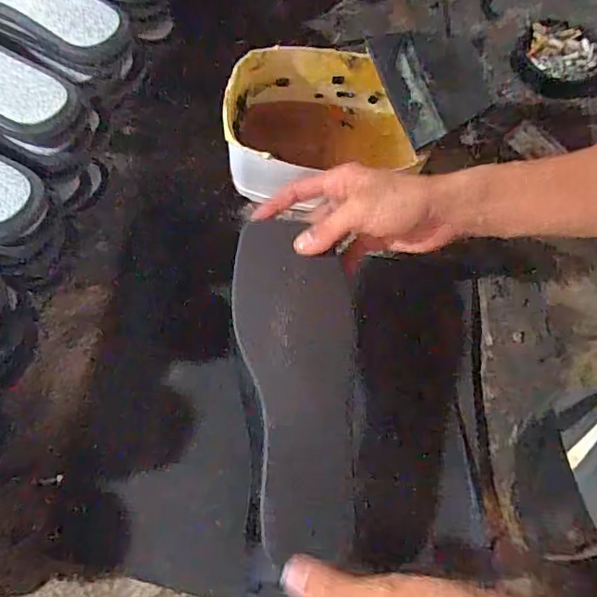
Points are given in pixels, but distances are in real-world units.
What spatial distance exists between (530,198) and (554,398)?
222 millimetres

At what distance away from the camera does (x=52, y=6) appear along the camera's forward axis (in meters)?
0.418

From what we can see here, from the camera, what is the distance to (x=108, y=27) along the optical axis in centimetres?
41.6

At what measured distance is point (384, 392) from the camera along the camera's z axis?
520mm

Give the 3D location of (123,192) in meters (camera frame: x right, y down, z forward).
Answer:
(-0.159, -0.097, 0.451)

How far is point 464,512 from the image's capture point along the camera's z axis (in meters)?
0.479

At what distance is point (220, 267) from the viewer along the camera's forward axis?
503mm

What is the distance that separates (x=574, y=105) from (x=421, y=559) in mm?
533

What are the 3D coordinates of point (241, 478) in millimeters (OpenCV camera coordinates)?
(-51, 150, 470)

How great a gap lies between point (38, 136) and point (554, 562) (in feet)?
1.782

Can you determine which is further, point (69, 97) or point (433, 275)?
point (433, 275)

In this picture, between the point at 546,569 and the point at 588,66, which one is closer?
the point at 546,569

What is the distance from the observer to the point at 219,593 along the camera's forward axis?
437mm

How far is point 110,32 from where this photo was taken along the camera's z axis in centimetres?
41.4

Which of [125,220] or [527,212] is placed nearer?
[527,212]

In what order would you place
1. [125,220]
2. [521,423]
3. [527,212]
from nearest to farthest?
[527,212]
[125,220]
[521,423]

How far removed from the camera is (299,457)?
0.489m

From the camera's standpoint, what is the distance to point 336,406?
1.678ft

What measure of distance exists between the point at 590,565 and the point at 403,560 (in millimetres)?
148

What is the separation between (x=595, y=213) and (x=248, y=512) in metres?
0.357

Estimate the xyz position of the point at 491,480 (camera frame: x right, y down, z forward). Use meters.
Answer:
(0.165, 0.152, 0.490)

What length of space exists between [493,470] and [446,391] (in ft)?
0.244

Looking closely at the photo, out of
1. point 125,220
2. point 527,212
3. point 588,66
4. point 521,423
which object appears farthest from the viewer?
point 588,66
